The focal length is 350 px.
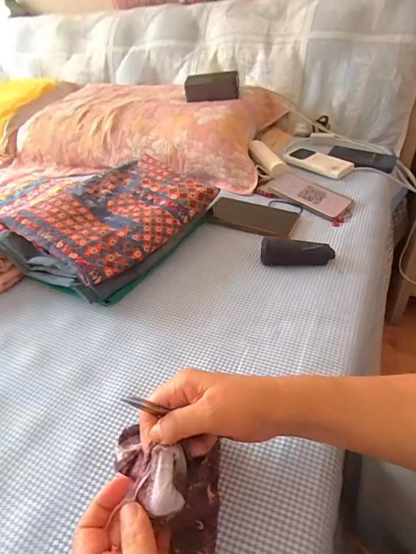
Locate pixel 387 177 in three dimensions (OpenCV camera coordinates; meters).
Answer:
(0.390, -0.216, 0.762)

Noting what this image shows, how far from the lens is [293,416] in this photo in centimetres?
28.5

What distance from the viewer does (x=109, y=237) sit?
0.520 m

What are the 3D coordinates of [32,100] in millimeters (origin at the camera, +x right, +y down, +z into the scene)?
(-524, -530, 1049)

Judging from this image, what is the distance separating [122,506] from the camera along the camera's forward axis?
0.816ft

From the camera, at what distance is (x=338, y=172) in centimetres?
73.9

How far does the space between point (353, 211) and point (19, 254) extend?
1.902 feet

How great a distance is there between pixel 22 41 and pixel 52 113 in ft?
1.814

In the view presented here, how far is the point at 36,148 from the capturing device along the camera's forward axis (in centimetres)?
91.6

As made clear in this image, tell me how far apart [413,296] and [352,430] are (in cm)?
89.6

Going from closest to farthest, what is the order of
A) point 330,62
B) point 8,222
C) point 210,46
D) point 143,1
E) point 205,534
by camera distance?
point 205,534, point 8,222, point 330,62, point 210,46, point 143,1

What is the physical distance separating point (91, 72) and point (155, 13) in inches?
11.11

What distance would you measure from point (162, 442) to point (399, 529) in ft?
0.931

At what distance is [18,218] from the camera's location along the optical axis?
0.527 m

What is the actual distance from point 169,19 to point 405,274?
100.6cm

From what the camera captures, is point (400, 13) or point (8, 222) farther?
point (400, 13)

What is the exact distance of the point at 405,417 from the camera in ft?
0.937

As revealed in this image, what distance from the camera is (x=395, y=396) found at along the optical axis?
0.952ft

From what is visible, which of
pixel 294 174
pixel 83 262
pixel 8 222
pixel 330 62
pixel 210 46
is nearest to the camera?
pixel 83 262

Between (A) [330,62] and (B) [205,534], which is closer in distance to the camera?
(B) [205,534]

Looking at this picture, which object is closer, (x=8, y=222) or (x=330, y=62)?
(x=8, y=222)

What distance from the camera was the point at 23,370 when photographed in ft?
1.736

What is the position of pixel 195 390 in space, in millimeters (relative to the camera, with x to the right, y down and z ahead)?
(-10, 92, 286)
